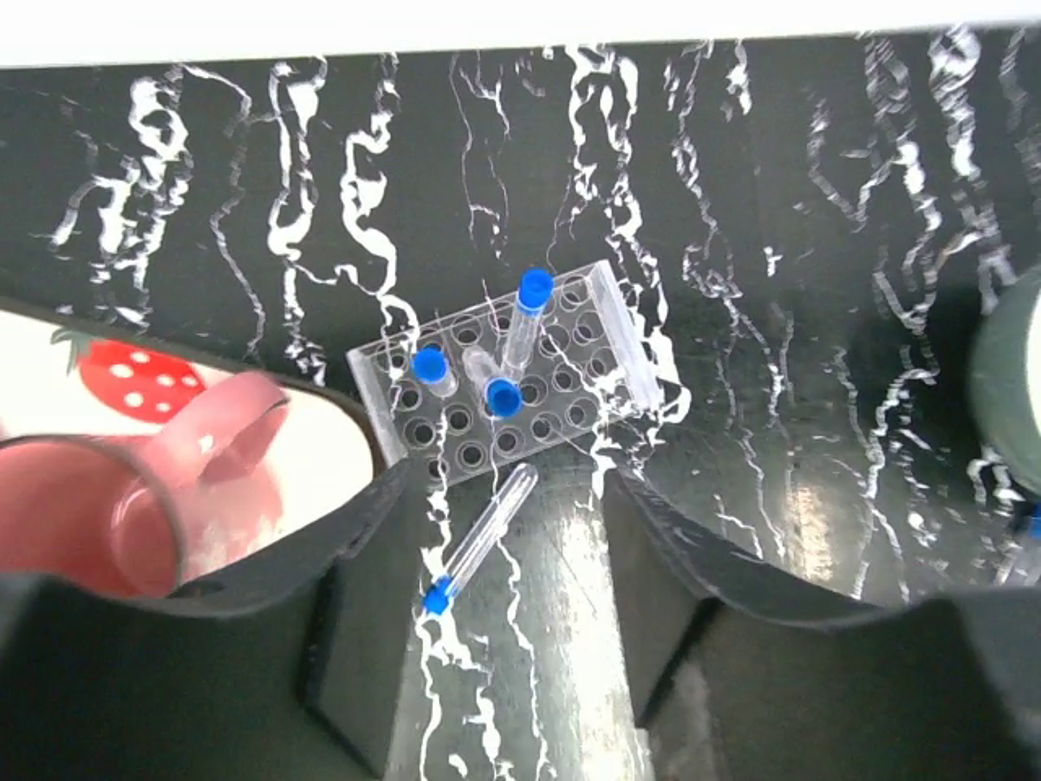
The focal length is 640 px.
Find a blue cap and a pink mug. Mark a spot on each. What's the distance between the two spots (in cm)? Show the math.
Blue cap: at (537, 283), depth ≈ 25.3 cm
Pink mug: at (127, 516), depth ≈ 21.8 cm
Offset in the image plane ≈ 16.7 cm
Depth offset = 25.3 - 21.8 = 3.5 cm
Distance = √(offset in the image plane² + depth offset²) = √(16.7² + 3.5²) = 17.1 cm
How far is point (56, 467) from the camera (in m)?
0.21
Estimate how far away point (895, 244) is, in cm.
35.8
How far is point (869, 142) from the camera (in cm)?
36.2
